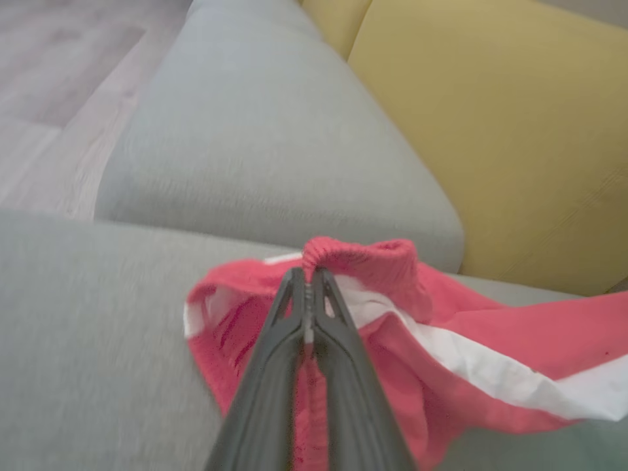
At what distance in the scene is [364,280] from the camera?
12.3 centimetres

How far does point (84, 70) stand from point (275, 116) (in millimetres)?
1136

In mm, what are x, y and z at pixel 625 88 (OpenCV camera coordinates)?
(419, -199, 424)

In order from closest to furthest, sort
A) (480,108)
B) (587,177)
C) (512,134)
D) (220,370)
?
(220,370)
(587,177)
(512,134)
(480,108)

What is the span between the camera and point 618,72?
437 mm

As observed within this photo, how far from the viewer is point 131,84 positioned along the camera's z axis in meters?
1.241

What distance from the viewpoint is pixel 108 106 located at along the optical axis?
107.2cm

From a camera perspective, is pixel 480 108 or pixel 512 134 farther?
pixel 480 108

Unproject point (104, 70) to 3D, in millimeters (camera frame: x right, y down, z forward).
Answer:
(-829, -653, 1244)

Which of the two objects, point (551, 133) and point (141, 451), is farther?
point (551, 133)

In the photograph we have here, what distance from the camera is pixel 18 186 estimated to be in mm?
702

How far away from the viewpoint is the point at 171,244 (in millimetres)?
259

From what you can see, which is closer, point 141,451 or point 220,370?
point 141,451

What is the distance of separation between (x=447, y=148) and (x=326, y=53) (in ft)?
1.985

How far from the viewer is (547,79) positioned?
51.9 cm

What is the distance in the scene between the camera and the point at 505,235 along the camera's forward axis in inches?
21.41

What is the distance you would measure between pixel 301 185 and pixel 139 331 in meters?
0.289

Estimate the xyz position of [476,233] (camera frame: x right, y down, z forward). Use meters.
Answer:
(0.298, -0.003, 0.590)

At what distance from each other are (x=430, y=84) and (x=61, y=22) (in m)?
1.739

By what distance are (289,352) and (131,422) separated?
5.18 inches

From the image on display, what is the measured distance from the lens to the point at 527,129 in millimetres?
533

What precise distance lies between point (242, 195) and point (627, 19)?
935 mm

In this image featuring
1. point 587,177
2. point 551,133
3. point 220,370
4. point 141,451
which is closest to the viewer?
point 141,451
